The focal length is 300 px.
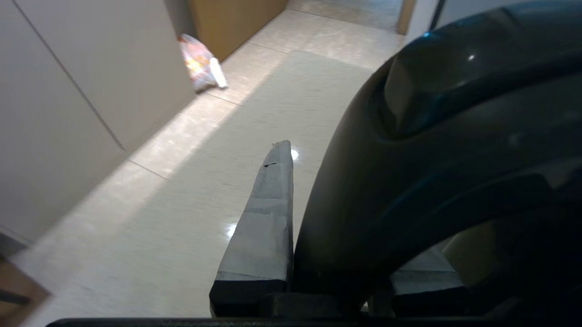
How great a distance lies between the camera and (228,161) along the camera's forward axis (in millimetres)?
391

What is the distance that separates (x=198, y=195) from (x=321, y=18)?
100.47 inches

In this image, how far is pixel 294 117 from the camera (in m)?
0.44

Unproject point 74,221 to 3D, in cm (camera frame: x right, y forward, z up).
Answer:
(-99.1, 133.6, -25.4)

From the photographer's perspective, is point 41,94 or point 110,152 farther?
point 110,152

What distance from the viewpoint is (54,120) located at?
3.710 ft

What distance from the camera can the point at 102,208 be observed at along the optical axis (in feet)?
4.50

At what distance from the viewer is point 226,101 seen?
1.79 meters

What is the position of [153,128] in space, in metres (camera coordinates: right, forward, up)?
(-0.742, 1.587, 0.207)

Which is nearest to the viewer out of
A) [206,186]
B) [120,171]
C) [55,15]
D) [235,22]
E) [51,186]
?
[206,186]

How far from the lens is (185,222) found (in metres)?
0.34

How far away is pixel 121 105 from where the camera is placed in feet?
4.50

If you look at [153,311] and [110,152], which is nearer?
[153,311]

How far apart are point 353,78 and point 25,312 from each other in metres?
1.43

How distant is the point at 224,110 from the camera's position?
1725 mm

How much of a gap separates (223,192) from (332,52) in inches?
82.06

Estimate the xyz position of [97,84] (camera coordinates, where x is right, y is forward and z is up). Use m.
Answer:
(-0.816, 1.229, 0.344)

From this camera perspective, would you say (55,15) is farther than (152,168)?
No

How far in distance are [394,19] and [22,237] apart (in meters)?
2.76

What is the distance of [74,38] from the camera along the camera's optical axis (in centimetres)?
108.8

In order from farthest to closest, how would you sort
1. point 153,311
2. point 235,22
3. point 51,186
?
point 235,22 > point 51,186 > point 153,311

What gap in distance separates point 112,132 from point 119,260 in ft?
4.18

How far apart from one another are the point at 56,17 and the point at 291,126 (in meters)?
1.10
